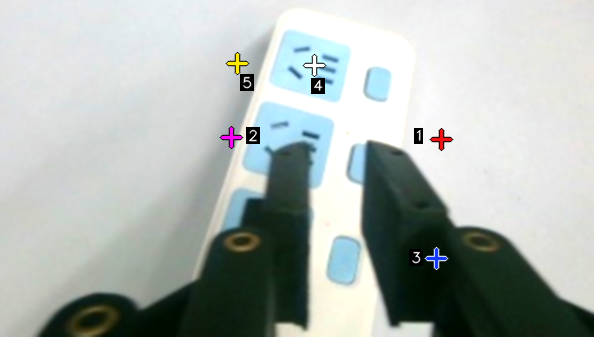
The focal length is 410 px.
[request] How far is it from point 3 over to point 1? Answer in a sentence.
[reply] The distance is about 15.9cm.
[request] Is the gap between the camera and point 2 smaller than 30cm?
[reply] Yes.
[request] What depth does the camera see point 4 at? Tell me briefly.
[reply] About 19.3cm.
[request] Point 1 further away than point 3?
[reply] Yes.
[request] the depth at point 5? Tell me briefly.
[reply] Around 22.3cm.
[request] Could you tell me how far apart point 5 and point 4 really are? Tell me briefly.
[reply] Estimated: 5.1cm.
